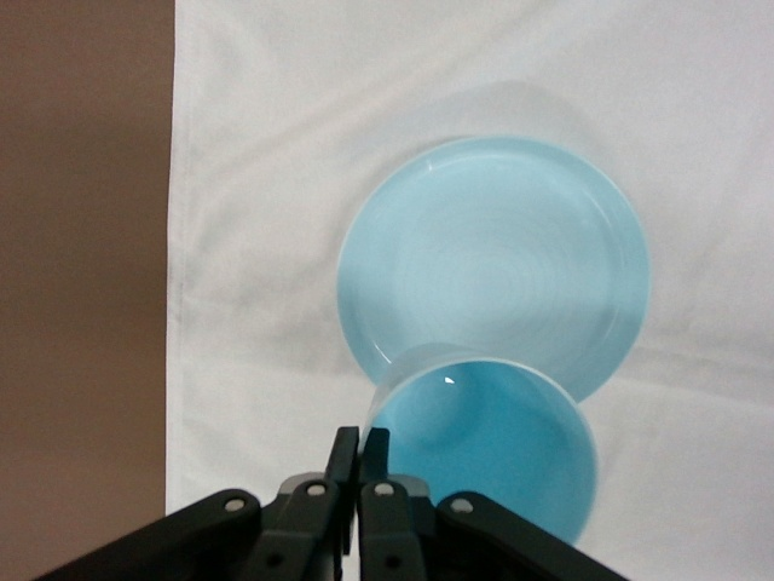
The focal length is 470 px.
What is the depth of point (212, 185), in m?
0.288
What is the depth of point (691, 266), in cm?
28.5
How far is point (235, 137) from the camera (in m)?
0.278
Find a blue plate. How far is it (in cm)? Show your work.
Location: (498, 247)
Opposite edges: (342, 251), (648, 277)
Size in pixels = sqrt((648 - 342)^2 + (277 - 251)^2) = 307 px
Real size: about 18.8 cm
Depth = focal length * real size / size in pixels = 470 * 18.8 / 307 = 28.8 cm
